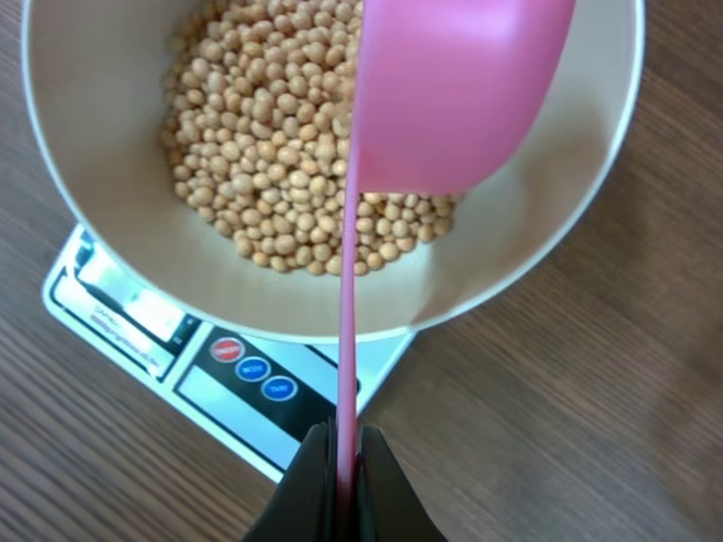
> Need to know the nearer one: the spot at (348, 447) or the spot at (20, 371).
spot at (348, 447)
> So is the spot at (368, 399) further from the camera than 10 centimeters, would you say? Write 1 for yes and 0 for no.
1
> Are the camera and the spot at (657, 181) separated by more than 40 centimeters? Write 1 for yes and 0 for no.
0
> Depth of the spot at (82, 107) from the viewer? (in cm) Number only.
14.5
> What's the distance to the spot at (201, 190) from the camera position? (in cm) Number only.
17.6
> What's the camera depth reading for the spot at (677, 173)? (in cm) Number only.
22.7
